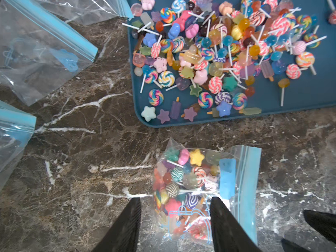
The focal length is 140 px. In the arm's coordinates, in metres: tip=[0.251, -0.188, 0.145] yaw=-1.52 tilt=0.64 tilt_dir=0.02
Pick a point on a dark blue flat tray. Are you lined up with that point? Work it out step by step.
Dark blue flat tray: at (328, 87)
Where the gripper would land, going straight down: (173, 176)
Offset right in the picture ≈ 0.265 m
Offset up in the picture ≈ 0.134 m
Picture right, in the arm's axes = (cos(yaw), sin(yaw)) = (cos(-1.52), sin(-1.52)) = (0.051, -0.999)
Picture up, in the arm's axes = (-sin(yaw), cos(yaw)) = (0.999, 0.051)
Move = offset right × picture right + offset up × picture up = 0.265 × (0.051, -0.999) + 0.134 × (0.999, 0.051) = (0.147, -0.258) m
New position = tip + move = (0.251, -0.188) + (0.147, -0.258) = (0.398, -0.446) m
Length of the move = √(0.147² + (-0.258)²) = 0.297 m
Lined up (within 0.02 m)? 0.297 ≥ 0.02, so no
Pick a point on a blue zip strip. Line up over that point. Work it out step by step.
Blue zip strip: at (245, 174)
Where the gripper would land, going straight down: (173, 176)
Offset right in the picture ≈ 0.090 m
Offset up in the picture ≈ 0.006 m
Picture right, in the arm's axes = (cos(yaw), sin(yaw)) = (cos(-1.52), sin(-1.52)) = (0.051, -0.999)
Picture up, in the arm's axes = (-sin(yaw), cos(yaw)) = (0.999, 0.051)
Move = offset right × picture right + offset up × picture up = 0.090 × (0.051, -0.999) + 0.006 × (0.999, 0.051) = (0.011, -0.090) m
New position = tip + move = (0.251, -0.188) + (0.011, -0.090) = (0.262, -0.278) m
Length of the move = √(0.011² + (-0.090)²) = 0.091 m
Lined up to begin with (within 0.02 m)? 0.091 ≥ 0.02, so no
